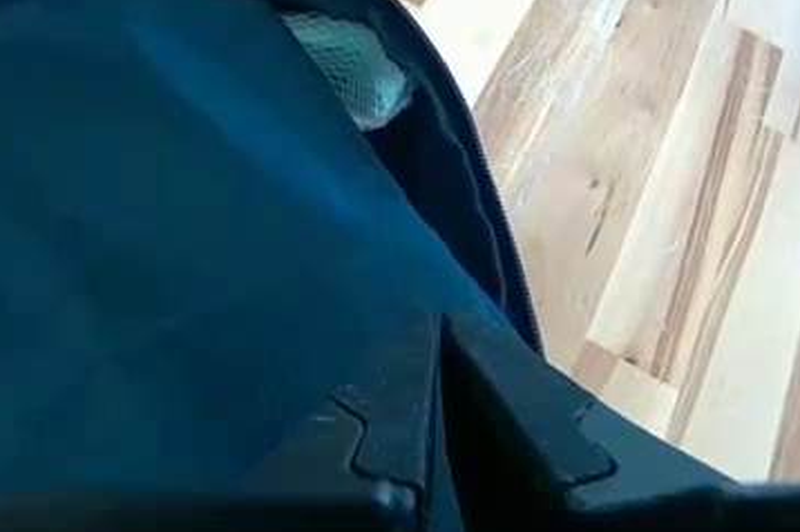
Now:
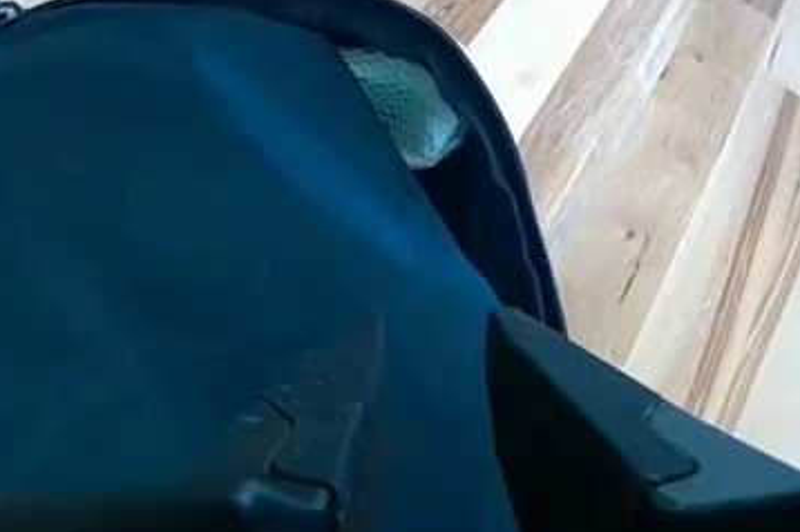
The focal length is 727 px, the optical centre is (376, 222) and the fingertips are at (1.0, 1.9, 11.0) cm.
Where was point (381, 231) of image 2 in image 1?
[328, 191]
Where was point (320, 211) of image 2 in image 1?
[266, 175]
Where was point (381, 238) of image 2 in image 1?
[328, 197]
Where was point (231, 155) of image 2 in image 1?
[173, 124]
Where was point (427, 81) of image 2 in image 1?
[374, 42]
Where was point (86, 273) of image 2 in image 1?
[35, 253]
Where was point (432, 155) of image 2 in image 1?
[382, 115]
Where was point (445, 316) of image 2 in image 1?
[401, 275]
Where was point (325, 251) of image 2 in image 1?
[273, 214]
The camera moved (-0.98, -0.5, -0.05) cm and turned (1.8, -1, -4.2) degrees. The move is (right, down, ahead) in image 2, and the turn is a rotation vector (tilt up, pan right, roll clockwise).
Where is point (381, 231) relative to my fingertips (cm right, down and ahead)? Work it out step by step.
In image 1: (328, 191)
Lens distortion: small
With the camera's turn undone = (328, 191) rotated by (-1.8, 1, 4.2) degrees = (342, 211)
Shift in x = 342 - 381 = -39 px
Pixels from centre = 342 - 376 = -34 px
Depth = (focal length * move right - pixels from centre * move ahead) / shift = (727 * (-0.98) - (-34) * (-0.05)) / (-39) = (-712.46 - 1.7) / (-39) = -714.16 / (-39) = 18.3 cm
Right of the camera = (x - centre x) * depth / focal length = (381 - 376) * 18.3 / 727 = 0.1 cm
Down from the camera = (y - centre y) * depth / focal length = (231 - 222) * 18.3 / 727 = 0.2 cm
From the fingertips = (right, down, depth) - fingertips = (0.1, 0.2, 18.3) - (1.0, 1.9, 11.0) = (-0.9, -1.7, 7.3) cm
Would the fingertips close on that exact spot? no
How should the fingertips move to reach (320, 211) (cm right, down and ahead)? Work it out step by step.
In image 1: (266, 175)
Lens distortion: small
With the camera's turn undone = (266, 175) rotated by (-1.8, 1, 4.2) degrees = (282, 191)
Shift in x = 282 - 320 = -38 px
Pixels from centre = 282 - 376 = -94 px
Depth = (focal length * move right - pixels from centre * move ahead) / shift = (727 * (-0.98) - (-94) * (-0.05)) / (-38) = (-712.46 - 4.7) / (-38) = -717.16 / (-38) = 18.9 cm
Right of the camera = (x - centre x) * depth / focal length = (320 - 376) * 18.9 / 727 = -1.5 cm
Down from the camera = (y - centre y) * depth / focal length = (211 - 222) * 18.9 / 727 = -0.3 cm
From the fingertips = (right, down, depth) - fingertips = (-1.5, -0.3, 18.9) - (1.0, 1.9, 11.0) = (-2.5, -2.2, 7.9) cm
Would the fingertips close on that exact spot? no
